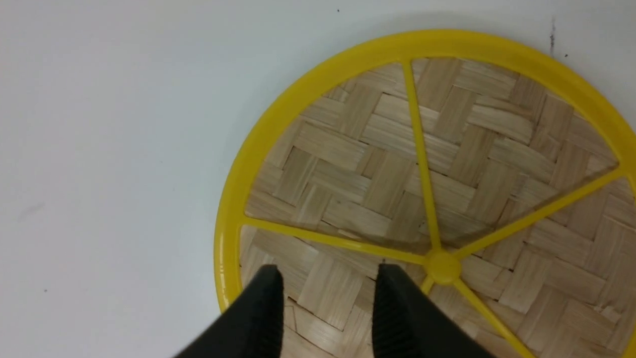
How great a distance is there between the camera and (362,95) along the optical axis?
22.3cm

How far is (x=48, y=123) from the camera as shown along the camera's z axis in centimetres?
25.8

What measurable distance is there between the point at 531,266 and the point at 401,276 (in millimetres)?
126

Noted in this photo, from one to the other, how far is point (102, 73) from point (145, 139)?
45mm

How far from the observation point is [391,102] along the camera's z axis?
22.0cm

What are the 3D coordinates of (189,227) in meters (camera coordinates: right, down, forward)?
(-0.070, 0.026, 0.247)

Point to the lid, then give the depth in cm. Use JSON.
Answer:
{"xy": [422, 163], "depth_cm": 21.1}

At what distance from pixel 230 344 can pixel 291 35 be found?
19.7cm

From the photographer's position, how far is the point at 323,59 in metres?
0.242

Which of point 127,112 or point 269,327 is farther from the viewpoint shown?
point 127,112

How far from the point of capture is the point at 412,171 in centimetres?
21.2

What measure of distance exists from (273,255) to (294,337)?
0.132ft

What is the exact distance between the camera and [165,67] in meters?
0.252

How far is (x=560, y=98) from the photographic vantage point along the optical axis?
211mm

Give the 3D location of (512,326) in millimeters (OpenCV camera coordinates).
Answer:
(87, 66, 203)

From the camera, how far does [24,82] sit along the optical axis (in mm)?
260

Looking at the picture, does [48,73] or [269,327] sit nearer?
[269,327]
